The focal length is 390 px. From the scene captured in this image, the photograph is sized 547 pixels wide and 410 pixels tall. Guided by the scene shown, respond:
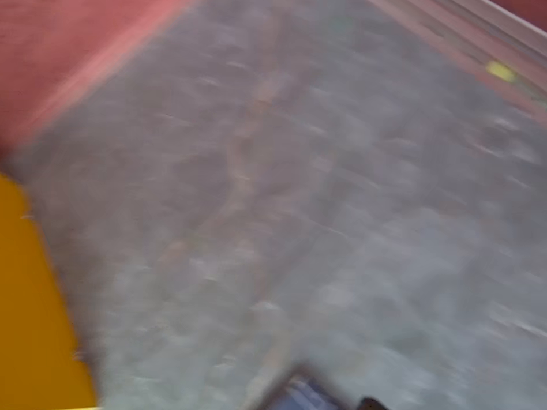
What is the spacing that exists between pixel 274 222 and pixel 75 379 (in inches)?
6.40

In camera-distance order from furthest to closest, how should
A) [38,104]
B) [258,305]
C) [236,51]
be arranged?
[38,104] → [236,51] → [258,305]

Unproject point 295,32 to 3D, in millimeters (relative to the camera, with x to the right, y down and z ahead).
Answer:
(14, -123, 315)

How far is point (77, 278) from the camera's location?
0.897 feet

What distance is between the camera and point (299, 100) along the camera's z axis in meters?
0.294

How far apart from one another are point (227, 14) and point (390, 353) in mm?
267

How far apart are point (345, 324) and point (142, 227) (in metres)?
0.148

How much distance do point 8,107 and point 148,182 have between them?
0.182 m

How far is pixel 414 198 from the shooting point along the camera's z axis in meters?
0.257

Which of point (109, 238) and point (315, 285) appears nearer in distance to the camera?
point (315, 285)

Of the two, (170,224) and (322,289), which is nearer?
(322,289)

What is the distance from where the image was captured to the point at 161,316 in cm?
25.5

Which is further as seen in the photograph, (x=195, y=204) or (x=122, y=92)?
(x=122, y=92)

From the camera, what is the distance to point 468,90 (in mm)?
275

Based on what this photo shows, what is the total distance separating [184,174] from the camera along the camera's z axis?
0.289 meters

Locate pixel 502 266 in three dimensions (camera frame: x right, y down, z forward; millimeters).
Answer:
(109, 29, 239)

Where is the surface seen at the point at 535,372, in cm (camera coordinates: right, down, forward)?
(11.3, 7.2, 22.2)

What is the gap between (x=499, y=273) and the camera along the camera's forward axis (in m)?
0.238

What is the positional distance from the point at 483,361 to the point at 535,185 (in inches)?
3.57

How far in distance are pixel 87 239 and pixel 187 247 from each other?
87mm

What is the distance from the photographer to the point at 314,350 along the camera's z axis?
0.774 feet

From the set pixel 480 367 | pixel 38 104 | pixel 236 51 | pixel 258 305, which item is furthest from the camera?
pixel 38 104

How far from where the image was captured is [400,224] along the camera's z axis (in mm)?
253
